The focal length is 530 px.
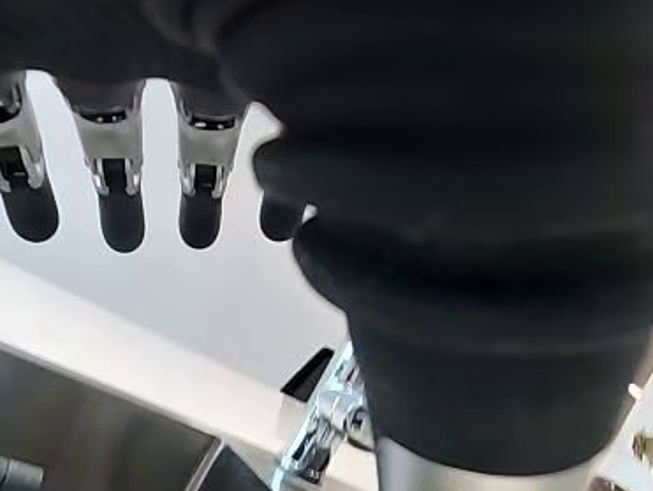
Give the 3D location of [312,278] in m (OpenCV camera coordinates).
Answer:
(-0.002, 0.005, 0.078)

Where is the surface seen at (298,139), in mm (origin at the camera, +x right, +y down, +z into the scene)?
(-4, -12, 64)

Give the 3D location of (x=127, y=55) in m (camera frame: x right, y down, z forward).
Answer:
(-0.028, -0.027, 0.076)

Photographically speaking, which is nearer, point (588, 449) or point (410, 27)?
point (410, 27)

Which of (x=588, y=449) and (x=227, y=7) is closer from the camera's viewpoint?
(x=227, y=7)

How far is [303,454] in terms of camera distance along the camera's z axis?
0.452 meters

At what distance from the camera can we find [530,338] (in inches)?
2.50

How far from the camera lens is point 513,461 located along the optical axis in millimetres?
77

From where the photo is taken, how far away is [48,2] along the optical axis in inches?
2.47

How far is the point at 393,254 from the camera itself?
0.066 m

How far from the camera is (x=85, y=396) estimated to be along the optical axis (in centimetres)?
33.2

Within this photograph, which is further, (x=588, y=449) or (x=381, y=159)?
(x=588, y=449)

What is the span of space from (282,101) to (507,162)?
0.025m

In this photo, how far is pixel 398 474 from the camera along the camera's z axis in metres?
0.090

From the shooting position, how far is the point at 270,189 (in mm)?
71

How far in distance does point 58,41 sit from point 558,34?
0.058m

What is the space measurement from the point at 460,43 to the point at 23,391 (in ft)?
1.126

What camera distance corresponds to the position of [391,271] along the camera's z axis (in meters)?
0.067

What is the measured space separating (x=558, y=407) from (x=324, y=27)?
0.053 m
